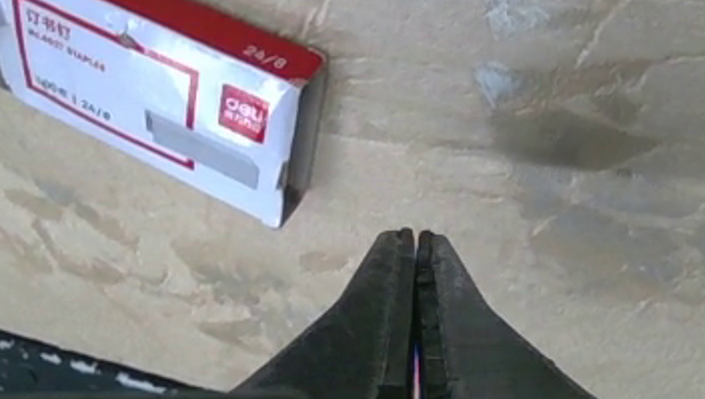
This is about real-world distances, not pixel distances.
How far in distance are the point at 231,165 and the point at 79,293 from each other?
0.112 metres

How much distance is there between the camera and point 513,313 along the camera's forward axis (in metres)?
0.188

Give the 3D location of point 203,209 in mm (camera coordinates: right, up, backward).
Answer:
(-35, -2, -213)

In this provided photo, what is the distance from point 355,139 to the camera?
0.175m

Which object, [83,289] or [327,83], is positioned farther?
[83,289]

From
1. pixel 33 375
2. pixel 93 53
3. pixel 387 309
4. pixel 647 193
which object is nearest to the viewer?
pixel 387 309

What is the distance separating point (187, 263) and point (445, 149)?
9.3 centimetres

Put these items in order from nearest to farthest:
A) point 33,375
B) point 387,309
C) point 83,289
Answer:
point 387,309 < point 83,289 < point 33,375

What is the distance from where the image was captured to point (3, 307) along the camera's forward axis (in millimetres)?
295

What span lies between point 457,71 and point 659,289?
0.059 m

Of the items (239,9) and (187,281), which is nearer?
(239,9)

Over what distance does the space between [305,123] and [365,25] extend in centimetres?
2.4

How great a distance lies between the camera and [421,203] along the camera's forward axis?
0.587 ft

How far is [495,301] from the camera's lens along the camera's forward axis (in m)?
0.188

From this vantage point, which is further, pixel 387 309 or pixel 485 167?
pixel 485 167

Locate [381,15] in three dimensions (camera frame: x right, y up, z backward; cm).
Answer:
(0.5, 3.3, -15.3)

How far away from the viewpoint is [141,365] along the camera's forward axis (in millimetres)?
282

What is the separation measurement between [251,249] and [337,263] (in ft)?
0.078

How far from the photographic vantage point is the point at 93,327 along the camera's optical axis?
0.278 m

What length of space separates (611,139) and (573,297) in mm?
43

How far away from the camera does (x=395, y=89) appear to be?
162 mm

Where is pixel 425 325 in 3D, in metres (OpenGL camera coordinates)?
(0.009, -0.014, -0.101)

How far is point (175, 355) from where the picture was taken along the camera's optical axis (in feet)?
0.879
